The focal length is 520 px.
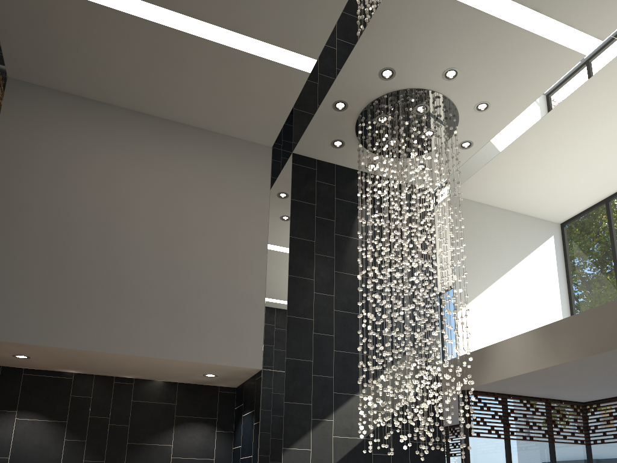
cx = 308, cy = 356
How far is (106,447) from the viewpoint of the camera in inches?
264

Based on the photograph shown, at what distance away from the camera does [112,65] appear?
5.82 meters

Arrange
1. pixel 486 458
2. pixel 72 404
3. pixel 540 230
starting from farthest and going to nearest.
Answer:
pixel 540 230, pixel 486 458, pixel 72 404

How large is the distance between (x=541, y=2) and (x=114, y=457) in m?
6.89

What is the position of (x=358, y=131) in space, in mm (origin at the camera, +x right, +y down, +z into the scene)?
(657, -2940, 6783)

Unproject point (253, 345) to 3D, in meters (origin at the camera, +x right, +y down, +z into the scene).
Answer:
(-0.67, -0.14, 6.39)

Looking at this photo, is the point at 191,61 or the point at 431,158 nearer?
the point at 191,61

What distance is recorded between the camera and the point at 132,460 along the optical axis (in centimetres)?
678

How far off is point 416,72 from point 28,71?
173 inches

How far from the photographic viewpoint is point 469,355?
7279 millimetres

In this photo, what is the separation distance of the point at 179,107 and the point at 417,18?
2.98 metres

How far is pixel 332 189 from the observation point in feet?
24.2

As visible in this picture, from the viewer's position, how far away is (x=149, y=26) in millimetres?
5325

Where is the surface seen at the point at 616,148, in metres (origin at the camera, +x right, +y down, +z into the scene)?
(4.15, -2.81, 7.01)

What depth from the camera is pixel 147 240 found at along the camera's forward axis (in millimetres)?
6190

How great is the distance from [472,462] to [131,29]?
21.6ft

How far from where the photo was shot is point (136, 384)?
701 cm

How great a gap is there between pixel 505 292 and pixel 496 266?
1.44 feet

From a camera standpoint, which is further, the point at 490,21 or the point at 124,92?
the point at 124,92

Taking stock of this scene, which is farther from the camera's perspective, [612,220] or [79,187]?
[612,220]

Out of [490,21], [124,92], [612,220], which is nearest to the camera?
[490,21]

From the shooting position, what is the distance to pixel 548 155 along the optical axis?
7.19 meters

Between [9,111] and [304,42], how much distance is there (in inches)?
135
